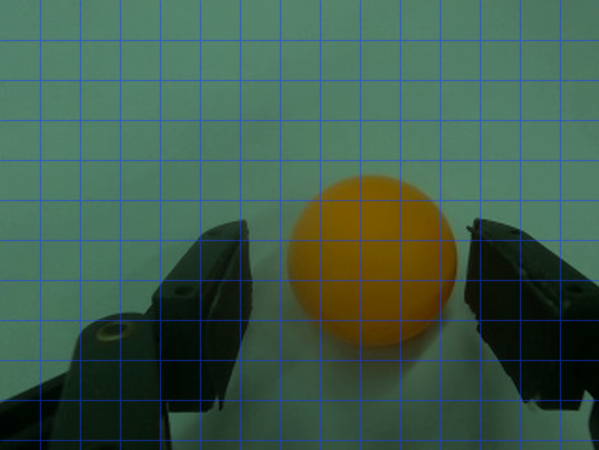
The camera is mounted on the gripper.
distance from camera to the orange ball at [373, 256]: 82 mm
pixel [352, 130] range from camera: 145 mm
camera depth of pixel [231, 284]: 80 mm
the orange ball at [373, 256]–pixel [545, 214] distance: 82 mm
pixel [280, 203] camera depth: 129 mm
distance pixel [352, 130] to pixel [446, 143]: 34 mm
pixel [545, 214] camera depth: 129 mm
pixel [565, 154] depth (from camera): 142 mm
